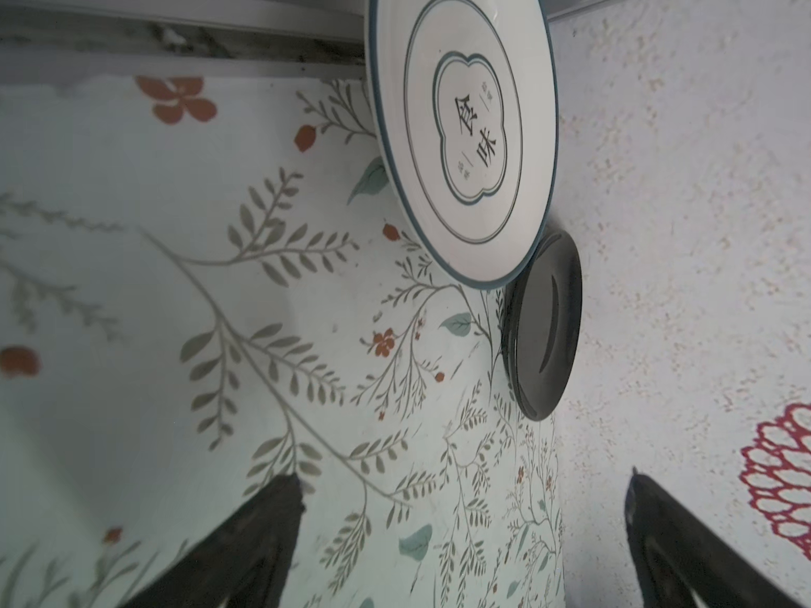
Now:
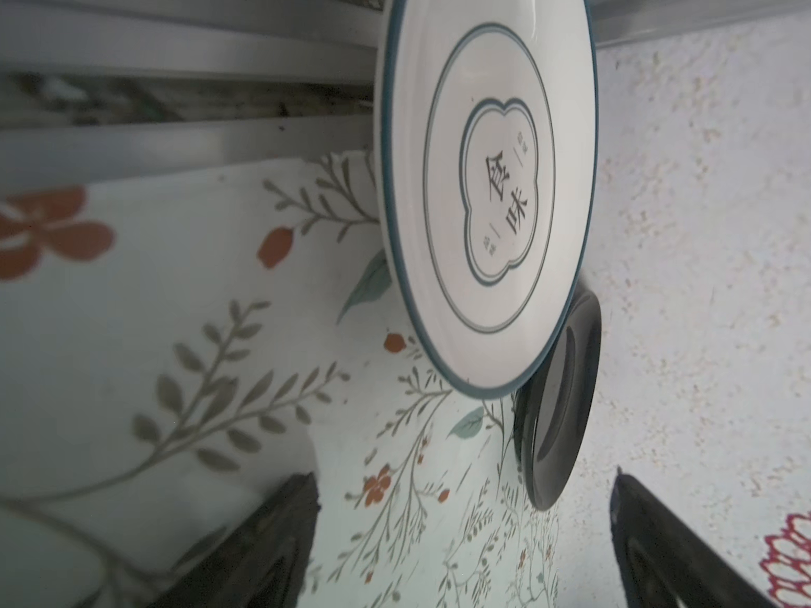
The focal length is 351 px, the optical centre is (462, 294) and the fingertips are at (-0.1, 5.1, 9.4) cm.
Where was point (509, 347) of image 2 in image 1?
[489, 258]
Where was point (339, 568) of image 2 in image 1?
[358, 396]
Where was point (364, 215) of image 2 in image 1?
[363, 128]
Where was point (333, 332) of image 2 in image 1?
[345, 209]
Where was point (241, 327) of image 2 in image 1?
[286, 187]
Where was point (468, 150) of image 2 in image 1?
[439, 89]
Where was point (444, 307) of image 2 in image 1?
[428, 208]
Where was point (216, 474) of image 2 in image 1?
[274, 284]
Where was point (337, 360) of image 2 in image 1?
[349, 232]
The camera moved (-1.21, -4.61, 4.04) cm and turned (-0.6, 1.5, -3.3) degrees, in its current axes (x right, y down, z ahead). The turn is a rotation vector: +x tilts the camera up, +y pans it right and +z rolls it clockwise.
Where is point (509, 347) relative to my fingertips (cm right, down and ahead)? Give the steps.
Same point in image 1: (489, 258)
Lens distortion: small
Corrected for the turn = (489, 258) rotated by (0.6, -1.5, 3.3) degrees = (482, 256)
Shift in y = 256 − 347 = -91 px
Pixels from centre = 256 − 294 = -38 px
Depth = (focal length × move down − pixels from centre × move ahead) / shift = (351 × (-4.61) − (-38) × 4.04) / (-91) = (-1618.11 − (-153.52)) / (-91) = -1464.59 / (-91) = 16.1 cm
Right of the camera = (x − centre x) × depth / focal length = (509 − 462) × 16.1 / 351 = 2.2 cm
Down from the camera = (y − centre y) × depth / focal length = (347 − 294) × 16.1 / 351 = 2.4 cm
Offset = (right, down, depth) − fingertips = (2.2, 2.4, 16.1) − (-0.1, 5.1, 9.4) = (2.3, -2.7, 6.7) cm
If I closed now, would that point be between the fingertips? no
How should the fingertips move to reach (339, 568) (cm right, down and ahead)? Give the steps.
Same point in image 1: (358, 396)
Lens distortion: small
Corrected for the turn = (358, 396) rotated by (0.6, -1.5, 3.3) degrees = (343, 386)
Shift in y = 386 − 568 = -182 px
Pixels from centre = 386 − 294 = 92 px
Depth = (focal length × move down − pixels from centre × move ahead) / shift = (351 × (-4.61) − 92 × 4.04) / (-182) = (-1618.11 − 371.68) / (-182) = -1989.79 / (-182) = 10.9 cm
Right of the camera ≈ -3.8 cm
Down from the camera ≈ 8.0 cm
Offset = (right, down, depth) − fingertips = (-3.8, 8.0, 10.9) − (-0.1, 5.1, 9.4) = (-3.7, 2.9, 1.5) cm
If I closed now, would that point be between the fingertips? no
